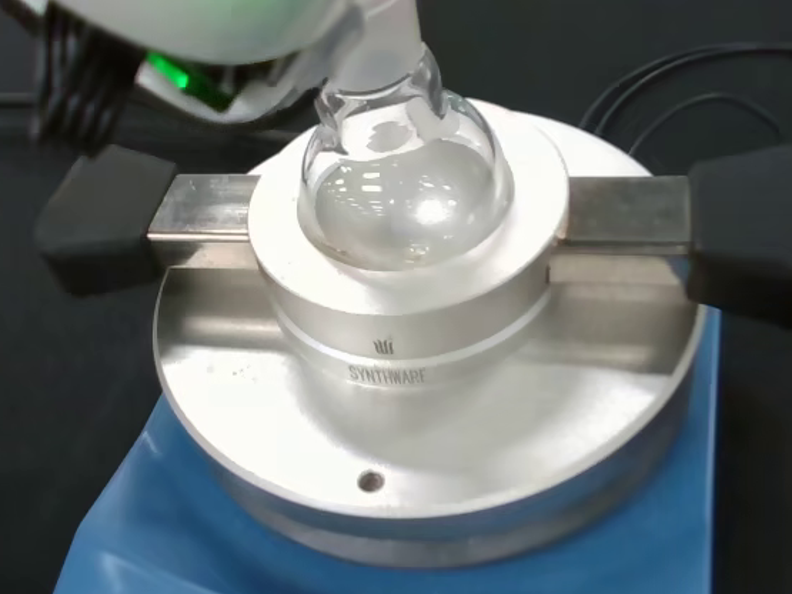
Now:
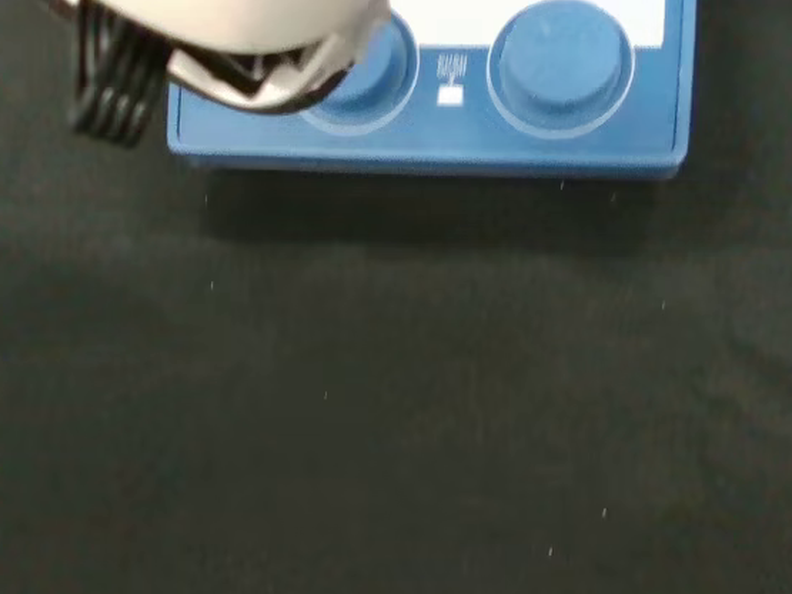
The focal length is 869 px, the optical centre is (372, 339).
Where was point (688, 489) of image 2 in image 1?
out of view
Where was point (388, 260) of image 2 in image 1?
out of view
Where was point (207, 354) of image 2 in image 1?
out of view
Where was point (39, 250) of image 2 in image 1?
out of view
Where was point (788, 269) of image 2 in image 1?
out of view
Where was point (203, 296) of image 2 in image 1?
out of view
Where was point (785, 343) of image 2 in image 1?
out of view
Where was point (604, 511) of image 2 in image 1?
out of view
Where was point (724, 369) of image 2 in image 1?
out of view
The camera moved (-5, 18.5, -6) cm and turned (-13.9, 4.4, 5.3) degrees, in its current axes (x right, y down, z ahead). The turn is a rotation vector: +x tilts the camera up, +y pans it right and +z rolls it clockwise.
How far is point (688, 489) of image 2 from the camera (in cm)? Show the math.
In image 1: out of view, so can't triangulate
Depth by eye ~ 24.4 cm
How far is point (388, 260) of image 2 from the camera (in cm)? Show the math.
In image 1: out of view, so can't triangulate
Depth by eye ~ 28.9 cm
